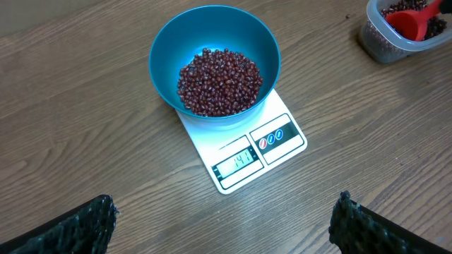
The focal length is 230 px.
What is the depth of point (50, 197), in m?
0.334
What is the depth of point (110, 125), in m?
0.370
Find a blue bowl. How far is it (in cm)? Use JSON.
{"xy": [214, 27], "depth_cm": 34.2}
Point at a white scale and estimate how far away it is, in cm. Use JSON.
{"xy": [244, 144], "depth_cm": 34.1}
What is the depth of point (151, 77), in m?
0.280
